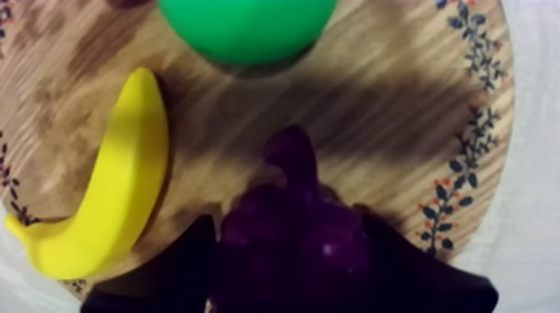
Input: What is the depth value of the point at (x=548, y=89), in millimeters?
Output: 129 millimeters.
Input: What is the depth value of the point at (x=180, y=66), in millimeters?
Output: 144 millimeters.
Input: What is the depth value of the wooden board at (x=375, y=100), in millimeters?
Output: 139 millimeters.
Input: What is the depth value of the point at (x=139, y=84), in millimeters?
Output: 126 millimeters.
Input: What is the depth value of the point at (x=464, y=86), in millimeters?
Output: 127 millimeters.
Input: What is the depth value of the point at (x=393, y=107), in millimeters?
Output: 138 millimeters.
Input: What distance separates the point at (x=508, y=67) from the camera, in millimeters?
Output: 119 millimeters.
